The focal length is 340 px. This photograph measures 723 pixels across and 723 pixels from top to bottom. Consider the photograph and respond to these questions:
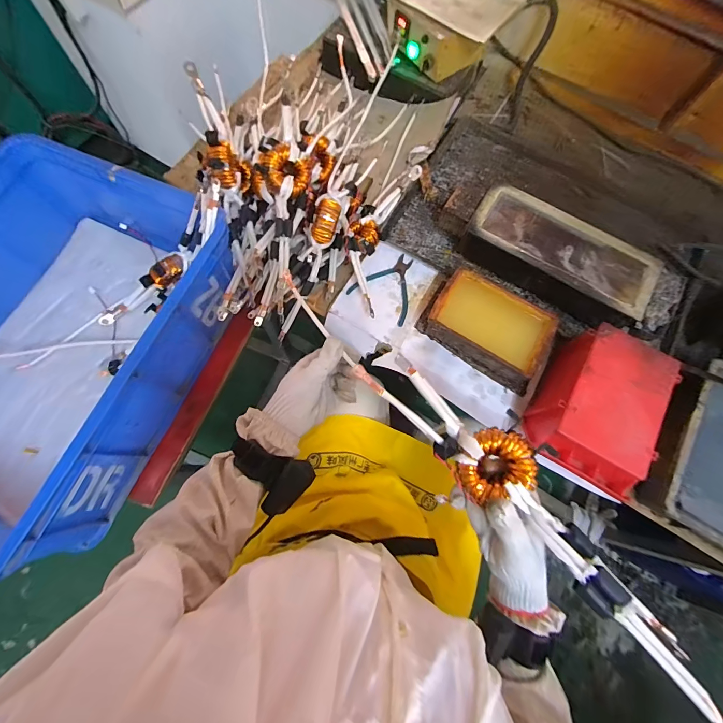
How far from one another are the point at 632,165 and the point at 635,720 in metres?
1.82

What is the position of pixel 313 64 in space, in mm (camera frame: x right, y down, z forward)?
(-124, -760, 879)

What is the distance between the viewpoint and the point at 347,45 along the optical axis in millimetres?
813

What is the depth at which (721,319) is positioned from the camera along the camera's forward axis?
66.6 centimetres

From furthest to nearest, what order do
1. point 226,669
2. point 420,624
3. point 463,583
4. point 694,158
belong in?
point 694,158 → point 463,583 → point 420,624 → point 226,669

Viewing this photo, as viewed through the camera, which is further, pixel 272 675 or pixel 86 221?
pixel 86 221

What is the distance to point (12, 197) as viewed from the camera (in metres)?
0.62

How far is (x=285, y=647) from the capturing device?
0.691 ft

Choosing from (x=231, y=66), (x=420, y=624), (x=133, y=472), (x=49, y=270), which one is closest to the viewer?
(x=420, y=624)

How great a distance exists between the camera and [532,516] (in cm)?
33.6

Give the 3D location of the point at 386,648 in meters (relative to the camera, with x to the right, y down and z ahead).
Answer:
(0.017, 0.203, 0.243)

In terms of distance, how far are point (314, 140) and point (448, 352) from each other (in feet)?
1.46

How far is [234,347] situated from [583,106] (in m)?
1.03

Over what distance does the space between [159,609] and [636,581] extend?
1781 mm

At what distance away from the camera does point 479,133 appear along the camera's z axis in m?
0.80

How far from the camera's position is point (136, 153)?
1.48m

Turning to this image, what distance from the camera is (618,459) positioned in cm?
49.9

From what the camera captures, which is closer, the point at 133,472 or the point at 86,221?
the point at 133,472

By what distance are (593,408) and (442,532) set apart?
305 mm

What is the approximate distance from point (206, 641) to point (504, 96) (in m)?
1.16

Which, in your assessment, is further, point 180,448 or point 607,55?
point 607,55

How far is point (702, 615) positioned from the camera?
129.3 cm

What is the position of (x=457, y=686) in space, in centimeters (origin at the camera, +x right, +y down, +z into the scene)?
(6.6, 22.3, 23.5)
